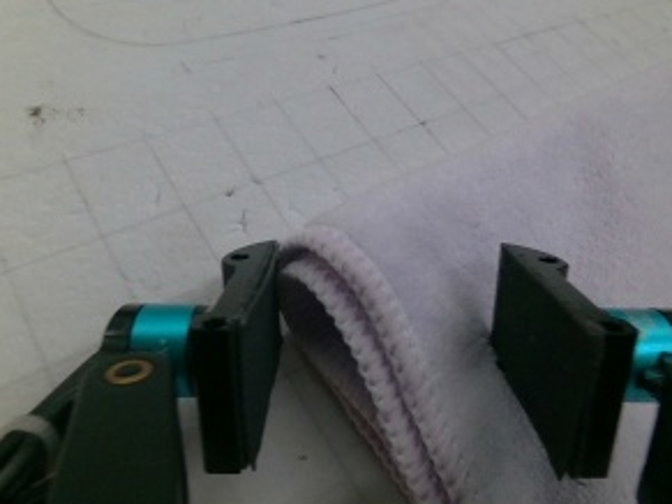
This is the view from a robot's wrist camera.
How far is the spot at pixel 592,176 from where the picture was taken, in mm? I'd say 161 mm.
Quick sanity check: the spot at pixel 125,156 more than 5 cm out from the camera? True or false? True
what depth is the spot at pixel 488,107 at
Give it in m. Looks like 0.172 m.
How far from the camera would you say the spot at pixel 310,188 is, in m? Approximately 0.134 m.
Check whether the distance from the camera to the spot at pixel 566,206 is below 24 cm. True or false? True
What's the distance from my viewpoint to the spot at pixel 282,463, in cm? Estimated at 9.6 cm.
